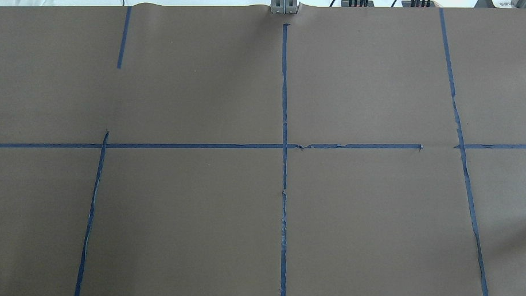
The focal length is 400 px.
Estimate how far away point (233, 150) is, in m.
0.893
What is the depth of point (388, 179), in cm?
86.7
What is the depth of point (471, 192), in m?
0.858
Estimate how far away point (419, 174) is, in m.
0.879
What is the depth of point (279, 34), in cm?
101.3
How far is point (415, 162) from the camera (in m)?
0.888
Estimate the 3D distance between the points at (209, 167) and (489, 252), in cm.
61.4
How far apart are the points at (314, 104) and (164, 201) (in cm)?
40.2
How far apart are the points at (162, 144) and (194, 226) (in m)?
0.208
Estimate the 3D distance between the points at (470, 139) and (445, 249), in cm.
26.8
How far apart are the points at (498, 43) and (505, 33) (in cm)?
4.7
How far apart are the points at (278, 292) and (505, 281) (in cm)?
44.8
